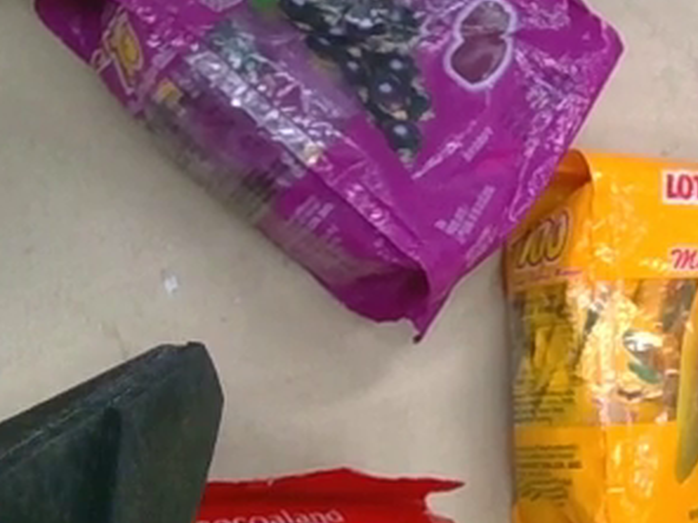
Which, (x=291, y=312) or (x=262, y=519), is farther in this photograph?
(x=291, y=312)

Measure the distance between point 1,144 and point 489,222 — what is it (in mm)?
156

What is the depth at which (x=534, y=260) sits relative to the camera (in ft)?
1.21

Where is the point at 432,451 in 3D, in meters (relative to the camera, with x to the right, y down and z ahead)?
(0.032, 0.069, 0.379)

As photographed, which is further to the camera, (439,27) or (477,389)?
(477,389)

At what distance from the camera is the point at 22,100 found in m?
0.35

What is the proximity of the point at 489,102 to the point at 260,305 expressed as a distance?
10.6 cm

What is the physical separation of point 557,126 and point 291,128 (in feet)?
0.33

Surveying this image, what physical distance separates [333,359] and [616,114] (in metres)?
0.17

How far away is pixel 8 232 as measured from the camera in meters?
0.34

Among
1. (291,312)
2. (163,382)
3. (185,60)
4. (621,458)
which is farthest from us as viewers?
(291,312)

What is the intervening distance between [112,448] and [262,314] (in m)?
0.24

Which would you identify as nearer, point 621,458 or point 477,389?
point 621,458

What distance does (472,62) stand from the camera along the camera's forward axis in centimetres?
35.5

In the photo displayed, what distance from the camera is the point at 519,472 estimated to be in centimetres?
36.9

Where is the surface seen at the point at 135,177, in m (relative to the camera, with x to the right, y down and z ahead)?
(-0.069, -0.029, 0.358)

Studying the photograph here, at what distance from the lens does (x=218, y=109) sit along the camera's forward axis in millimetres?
317

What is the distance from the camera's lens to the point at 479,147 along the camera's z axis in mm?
346

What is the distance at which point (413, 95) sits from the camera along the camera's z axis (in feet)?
1.14

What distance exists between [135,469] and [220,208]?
0.24 m

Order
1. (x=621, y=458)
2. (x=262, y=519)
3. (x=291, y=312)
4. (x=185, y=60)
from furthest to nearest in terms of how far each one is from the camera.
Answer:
(x=291, y=312) → (x=621, y=458) → (x=185, y=60) → (x=262, y=519)

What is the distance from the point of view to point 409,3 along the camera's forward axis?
35.4 centimetres

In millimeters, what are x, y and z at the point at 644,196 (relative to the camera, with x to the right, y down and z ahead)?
(105, -23, 350)
